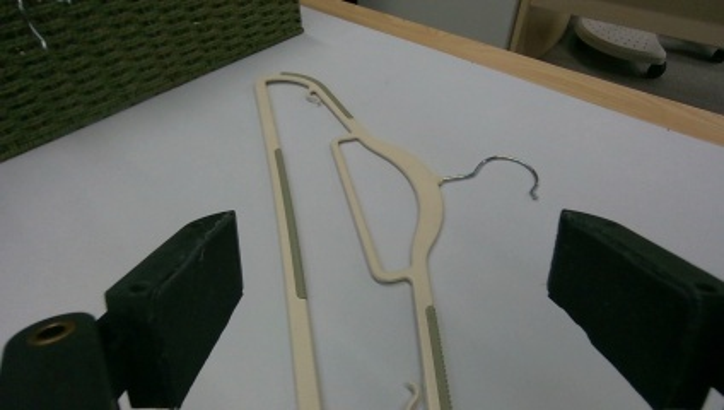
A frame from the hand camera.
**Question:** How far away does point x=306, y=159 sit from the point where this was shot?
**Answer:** roughly 12.5 inches

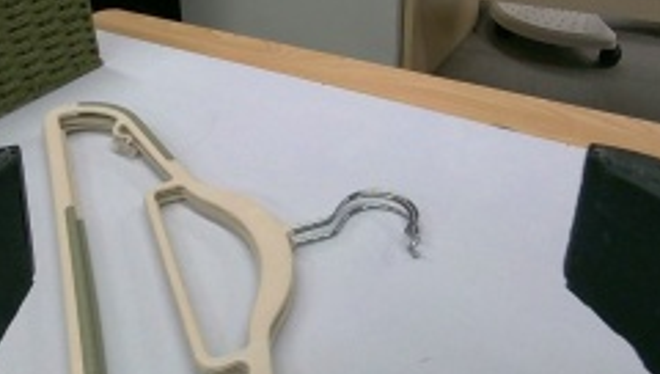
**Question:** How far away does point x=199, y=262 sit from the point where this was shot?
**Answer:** roughly 13.8 inches

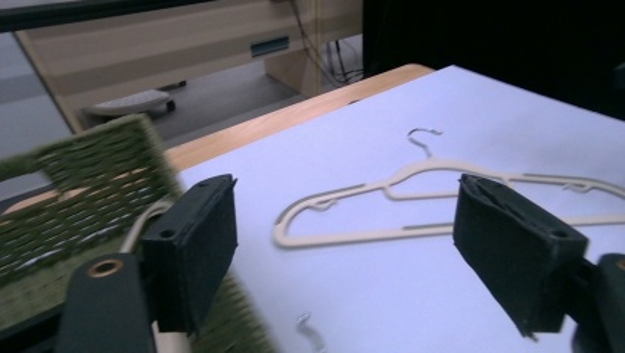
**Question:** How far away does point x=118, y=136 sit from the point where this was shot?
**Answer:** roughly 11.6 inches

